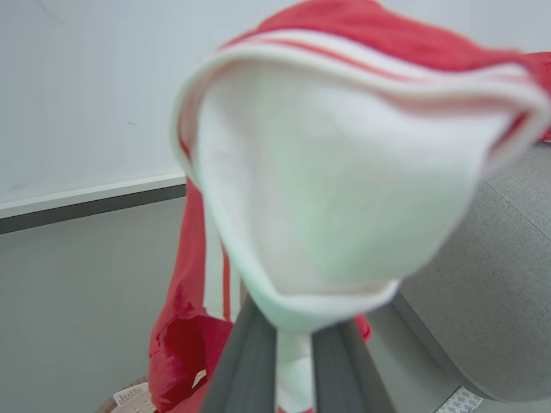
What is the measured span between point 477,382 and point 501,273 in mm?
192

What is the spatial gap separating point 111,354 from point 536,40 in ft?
4.58

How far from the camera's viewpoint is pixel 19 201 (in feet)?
1.65

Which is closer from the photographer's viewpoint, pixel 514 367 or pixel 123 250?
pixel 514 367

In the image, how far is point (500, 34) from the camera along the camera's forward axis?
29.37 inches

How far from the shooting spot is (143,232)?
1.952 feet

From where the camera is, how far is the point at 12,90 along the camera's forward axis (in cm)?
39.0

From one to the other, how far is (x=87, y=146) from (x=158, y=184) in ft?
0.50

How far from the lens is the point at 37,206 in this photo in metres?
0.52

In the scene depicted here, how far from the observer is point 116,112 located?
478 millimetres

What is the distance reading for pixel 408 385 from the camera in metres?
0.47

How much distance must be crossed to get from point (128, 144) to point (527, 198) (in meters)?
0.63

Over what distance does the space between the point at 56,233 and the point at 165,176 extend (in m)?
0.24

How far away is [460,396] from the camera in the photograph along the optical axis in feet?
1.54

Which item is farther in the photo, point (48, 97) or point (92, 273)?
point (92, 273)

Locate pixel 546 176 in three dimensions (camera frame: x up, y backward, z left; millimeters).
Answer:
(40, -344, -357)

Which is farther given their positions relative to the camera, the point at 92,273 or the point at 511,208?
the point at 92,273

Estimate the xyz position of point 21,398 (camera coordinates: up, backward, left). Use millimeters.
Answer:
(-268, -366, 357)

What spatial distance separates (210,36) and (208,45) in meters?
0.01

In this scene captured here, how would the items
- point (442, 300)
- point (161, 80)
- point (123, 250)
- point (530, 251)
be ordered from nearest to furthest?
point (530, 251) → point (442, 300) → point (161, 80) → point (123, 250)

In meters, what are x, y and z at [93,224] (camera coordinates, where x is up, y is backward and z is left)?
(-0.038, -0.585, 0.378)

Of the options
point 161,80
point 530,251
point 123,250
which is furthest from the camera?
point 123,250

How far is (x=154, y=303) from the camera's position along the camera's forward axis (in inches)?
19.44
